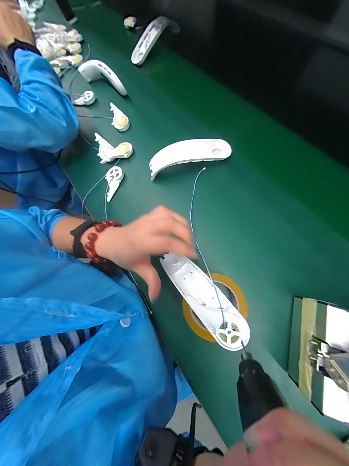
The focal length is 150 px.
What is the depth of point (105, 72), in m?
0.485
